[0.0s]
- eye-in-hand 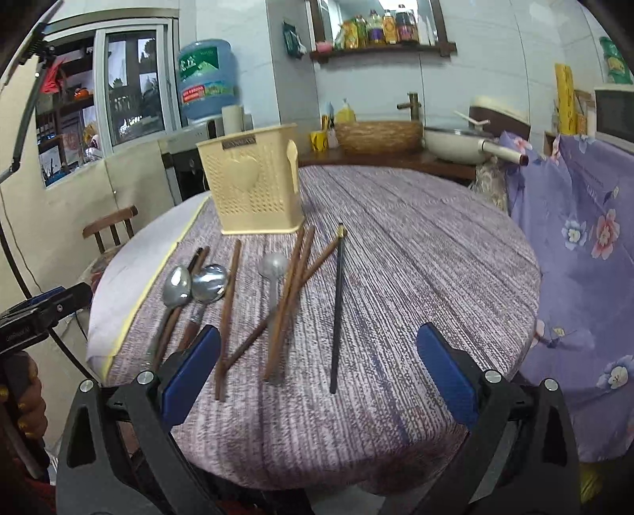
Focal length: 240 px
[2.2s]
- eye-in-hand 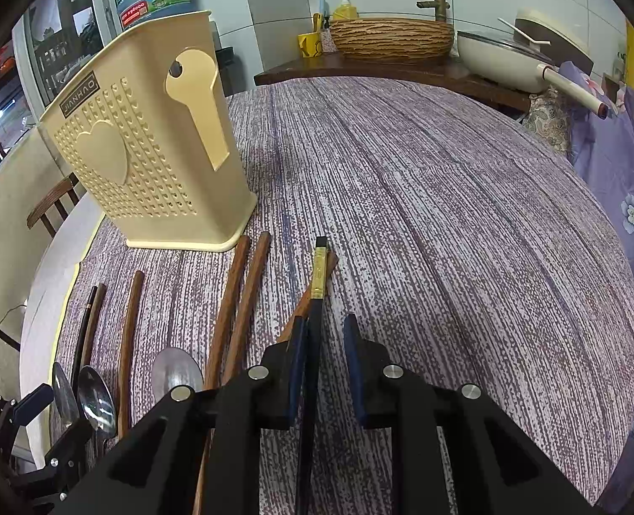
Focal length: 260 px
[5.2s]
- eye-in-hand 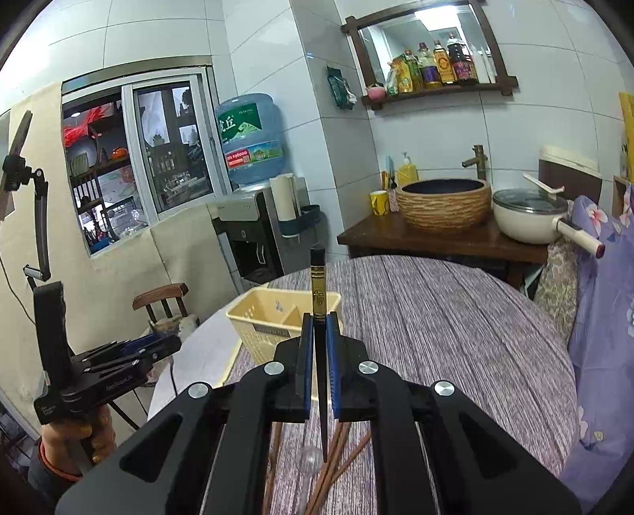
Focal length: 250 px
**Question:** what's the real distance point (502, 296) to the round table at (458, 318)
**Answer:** around 12.7 centimeters

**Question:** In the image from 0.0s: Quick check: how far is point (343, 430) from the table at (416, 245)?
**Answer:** around 23.2 centimeters

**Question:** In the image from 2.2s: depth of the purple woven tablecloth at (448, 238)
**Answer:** around 15.2 centimeters

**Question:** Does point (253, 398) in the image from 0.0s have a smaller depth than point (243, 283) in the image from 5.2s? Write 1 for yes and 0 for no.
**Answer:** 1

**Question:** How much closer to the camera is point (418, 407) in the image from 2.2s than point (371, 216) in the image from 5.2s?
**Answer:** 105.6 centimeters

